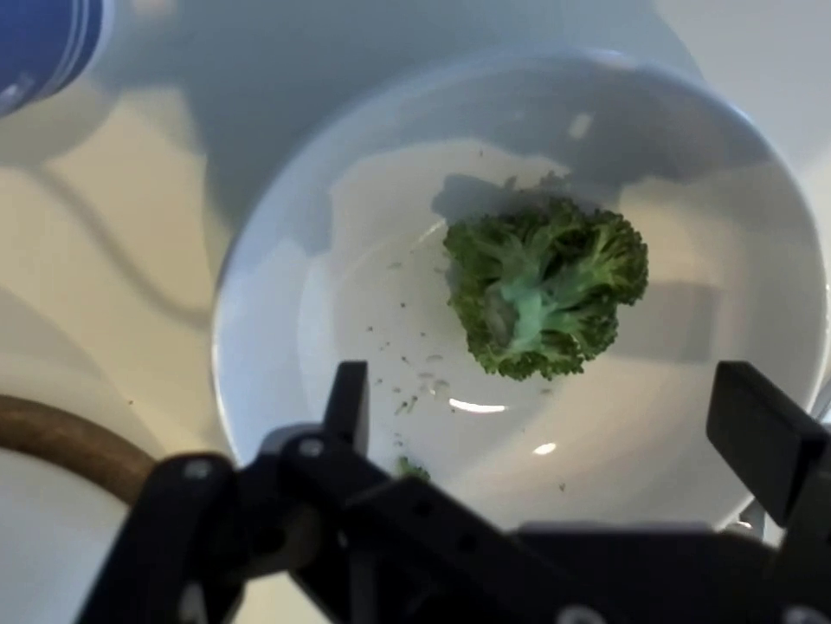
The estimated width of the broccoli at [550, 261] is 62 mm.
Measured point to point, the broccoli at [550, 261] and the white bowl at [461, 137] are 48 mm apart.
